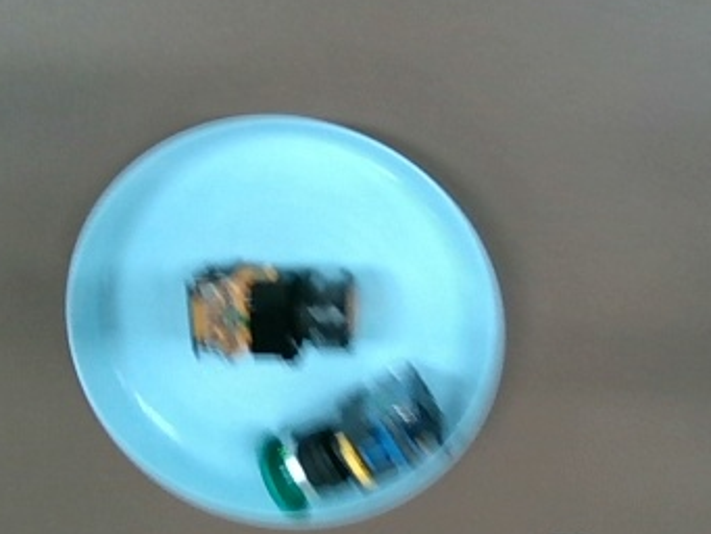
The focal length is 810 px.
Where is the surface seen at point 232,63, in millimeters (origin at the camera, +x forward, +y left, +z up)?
(334, 51, 84)

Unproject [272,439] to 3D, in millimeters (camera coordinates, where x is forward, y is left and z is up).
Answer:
(361, 37, -76)

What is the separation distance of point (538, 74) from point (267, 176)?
0.12 meters

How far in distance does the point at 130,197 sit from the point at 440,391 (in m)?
0.16

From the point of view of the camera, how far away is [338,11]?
325 millimetres

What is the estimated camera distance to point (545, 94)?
12.99 inches

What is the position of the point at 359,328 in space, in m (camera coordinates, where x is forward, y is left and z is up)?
(0.362, -0.002, -0.027)

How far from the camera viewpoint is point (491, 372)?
348mm

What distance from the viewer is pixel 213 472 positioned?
14.98 inches

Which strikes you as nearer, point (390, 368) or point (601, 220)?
point (601, 220)

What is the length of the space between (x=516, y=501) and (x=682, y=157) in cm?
17.7

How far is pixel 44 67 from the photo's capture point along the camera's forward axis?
13.32 inches

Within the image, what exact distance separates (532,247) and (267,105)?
12.9cm

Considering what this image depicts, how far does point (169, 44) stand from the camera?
33.3 cm

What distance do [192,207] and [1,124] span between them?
0.09m

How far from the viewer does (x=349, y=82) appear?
33.3 centimetres

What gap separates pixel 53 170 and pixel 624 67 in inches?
9.66

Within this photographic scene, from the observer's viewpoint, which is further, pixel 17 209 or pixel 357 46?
pixel 17 209

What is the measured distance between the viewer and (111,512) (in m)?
0.40

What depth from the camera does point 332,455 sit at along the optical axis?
34.7 cm

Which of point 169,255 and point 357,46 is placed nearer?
point 357,46
